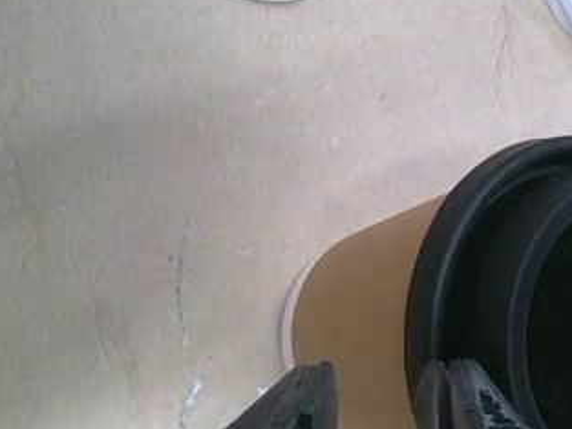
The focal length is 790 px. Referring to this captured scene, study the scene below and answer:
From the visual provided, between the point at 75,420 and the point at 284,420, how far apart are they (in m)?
0.119

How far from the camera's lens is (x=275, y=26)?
0.813 ft

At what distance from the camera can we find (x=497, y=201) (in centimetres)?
15.8

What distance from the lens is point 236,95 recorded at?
0.241 meters

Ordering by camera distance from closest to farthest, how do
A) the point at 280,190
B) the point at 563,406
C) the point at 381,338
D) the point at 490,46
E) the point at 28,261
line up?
the point at 563,406, the point at 381,338, the point at 28,261, the point at 280,190, the point at 490,46

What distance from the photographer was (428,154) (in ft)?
0.876

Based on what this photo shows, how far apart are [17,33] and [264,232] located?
0.083m

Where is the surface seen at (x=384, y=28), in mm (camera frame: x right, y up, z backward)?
(34, 62, -264)

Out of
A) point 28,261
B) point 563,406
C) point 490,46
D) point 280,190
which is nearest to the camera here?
point 563,406

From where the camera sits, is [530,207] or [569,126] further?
[569,126]

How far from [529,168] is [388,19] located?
118mm

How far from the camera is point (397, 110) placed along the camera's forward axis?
0.865 feet

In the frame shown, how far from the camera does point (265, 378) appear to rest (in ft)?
0.771

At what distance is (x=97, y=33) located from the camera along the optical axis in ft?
0.741

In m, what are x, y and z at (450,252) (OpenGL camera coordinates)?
(0.033, -0.008, -0.152)

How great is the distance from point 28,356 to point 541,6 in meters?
0.218

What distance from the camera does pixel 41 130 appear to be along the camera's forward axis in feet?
0.714

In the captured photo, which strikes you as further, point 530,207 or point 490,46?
point 490,46

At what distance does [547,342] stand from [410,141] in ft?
0.421

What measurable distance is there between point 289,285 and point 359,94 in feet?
0.220

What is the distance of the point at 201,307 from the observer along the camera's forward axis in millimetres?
230

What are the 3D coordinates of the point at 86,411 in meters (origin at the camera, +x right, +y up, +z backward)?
(-0.051, -0.052, -0.214)
